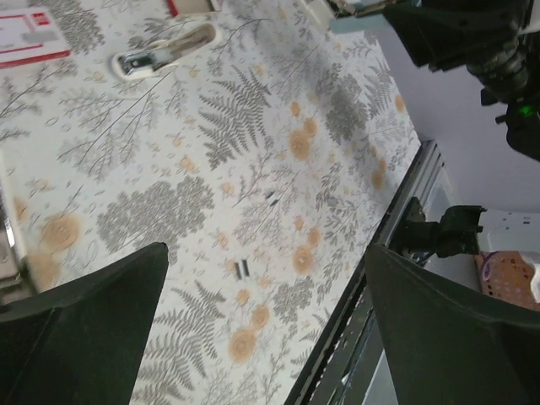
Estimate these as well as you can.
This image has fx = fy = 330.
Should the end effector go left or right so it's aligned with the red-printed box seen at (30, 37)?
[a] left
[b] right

[a]

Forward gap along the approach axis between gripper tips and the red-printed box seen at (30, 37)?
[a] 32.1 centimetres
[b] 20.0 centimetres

[b]

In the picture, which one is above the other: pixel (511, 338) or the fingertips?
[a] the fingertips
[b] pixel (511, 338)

[a]

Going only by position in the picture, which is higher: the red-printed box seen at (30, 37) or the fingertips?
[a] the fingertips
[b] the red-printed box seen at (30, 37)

[b]

